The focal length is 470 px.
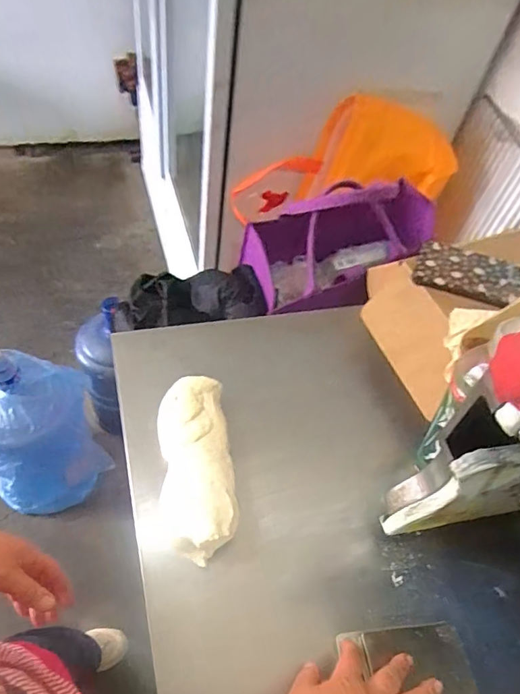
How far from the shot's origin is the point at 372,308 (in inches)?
27.76

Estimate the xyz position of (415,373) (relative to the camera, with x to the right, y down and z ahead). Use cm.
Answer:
(18.9, 4.7, 62.8)

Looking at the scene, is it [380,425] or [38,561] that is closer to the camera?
[38,561]

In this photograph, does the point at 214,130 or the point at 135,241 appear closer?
the point at 214,130

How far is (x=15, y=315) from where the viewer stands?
67.55 inches

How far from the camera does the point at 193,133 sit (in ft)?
8.130

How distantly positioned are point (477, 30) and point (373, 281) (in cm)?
67.1

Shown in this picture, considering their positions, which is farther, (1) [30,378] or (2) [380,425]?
(1) [30,378]

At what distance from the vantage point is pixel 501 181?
3.719ft

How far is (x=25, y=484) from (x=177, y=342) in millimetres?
771

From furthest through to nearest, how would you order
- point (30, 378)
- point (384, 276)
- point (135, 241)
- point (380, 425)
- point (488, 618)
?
point (135, 241), point (30, 378), point (384, 276), point (380, 425), point (488, 618)

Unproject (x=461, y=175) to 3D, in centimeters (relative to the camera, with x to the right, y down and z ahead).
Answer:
(43.0, -33.9, 125.1)

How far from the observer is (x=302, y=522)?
1.707 feet

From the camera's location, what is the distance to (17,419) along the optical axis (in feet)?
3.300

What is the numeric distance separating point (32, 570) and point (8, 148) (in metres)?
2.260

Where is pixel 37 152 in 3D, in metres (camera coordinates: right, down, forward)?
(-1.025, -0.821, 2.287)

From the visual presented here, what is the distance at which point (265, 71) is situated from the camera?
3.521 ft

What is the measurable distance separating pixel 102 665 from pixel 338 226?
109.4cm

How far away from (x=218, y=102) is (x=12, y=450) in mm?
859

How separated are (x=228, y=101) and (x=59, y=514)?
3.514ft

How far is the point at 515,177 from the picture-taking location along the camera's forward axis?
1113mm

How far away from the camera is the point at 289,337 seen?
2.384 ft

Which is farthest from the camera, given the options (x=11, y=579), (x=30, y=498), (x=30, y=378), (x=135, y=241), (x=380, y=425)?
(x=135, y=241)
